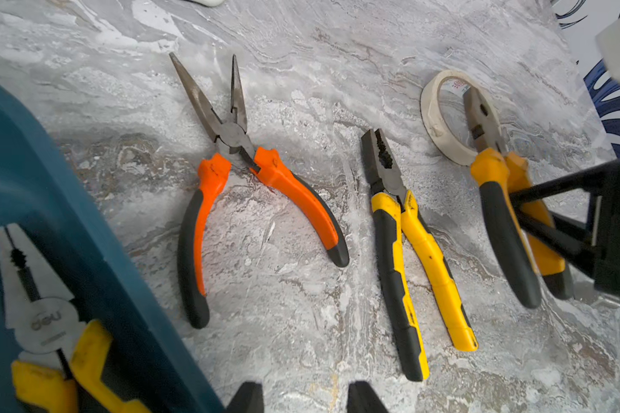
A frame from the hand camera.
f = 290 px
> After rotating the image a quarter turn to the right, would the orange pliers at (227, 132) sit below or above the tape roll at (454, 149)?
Above
> If paper is unrolled rightward across the image from beyond both, which of the tape roll at (454, 149) or the orange pliers at (227, 132) vanishes under it second?
The tape roll
